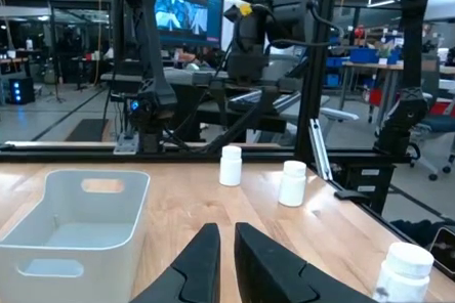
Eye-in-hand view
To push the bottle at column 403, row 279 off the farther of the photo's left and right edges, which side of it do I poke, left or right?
right
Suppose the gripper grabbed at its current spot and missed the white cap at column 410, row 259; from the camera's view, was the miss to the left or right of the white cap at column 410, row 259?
left
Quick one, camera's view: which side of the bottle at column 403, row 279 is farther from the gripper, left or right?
right
